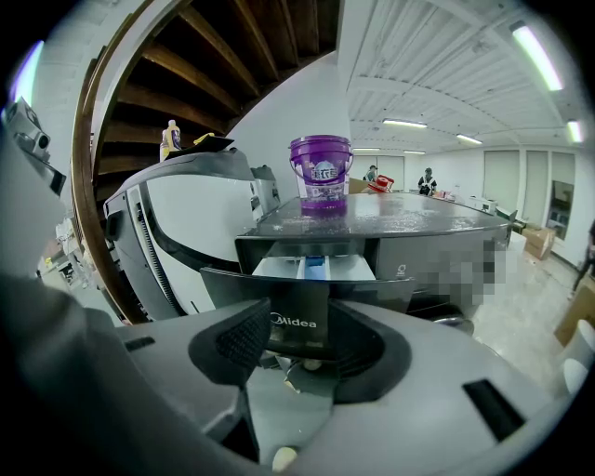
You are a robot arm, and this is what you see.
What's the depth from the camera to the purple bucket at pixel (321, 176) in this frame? 316 mm.
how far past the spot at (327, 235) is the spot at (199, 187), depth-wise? 167 mm.
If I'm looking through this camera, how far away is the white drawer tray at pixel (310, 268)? 197 mm.
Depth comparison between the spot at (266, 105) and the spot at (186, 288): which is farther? The spot at (266, 105).
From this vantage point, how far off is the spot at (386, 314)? 66 mm.
